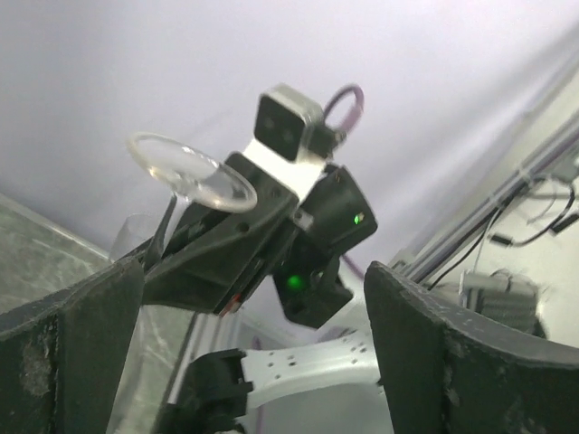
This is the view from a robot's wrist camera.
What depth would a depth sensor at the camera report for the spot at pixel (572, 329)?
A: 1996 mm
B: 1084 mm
B
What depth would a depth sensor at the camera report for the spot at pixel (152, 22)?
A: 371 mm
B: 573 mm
B
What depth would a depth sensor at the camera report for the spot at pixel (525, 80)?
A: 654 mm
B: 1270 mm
A
